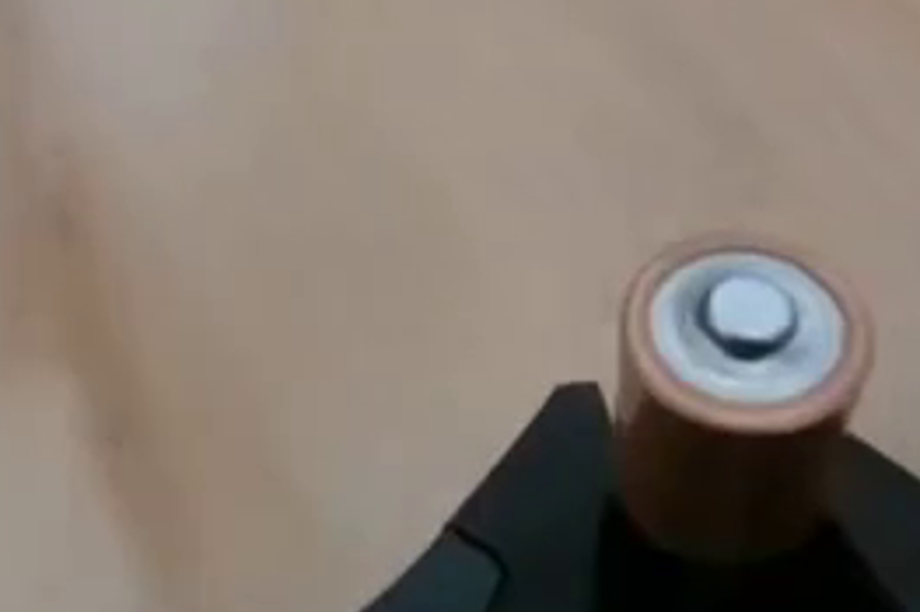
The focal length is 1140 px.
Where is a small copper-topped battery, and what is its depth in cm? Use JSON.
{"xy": [746, 333], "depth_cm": 6.6}
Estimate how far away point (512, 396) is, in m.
0.116
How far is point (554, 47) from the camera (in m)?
0.154
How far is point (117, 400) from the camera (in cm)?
11.5
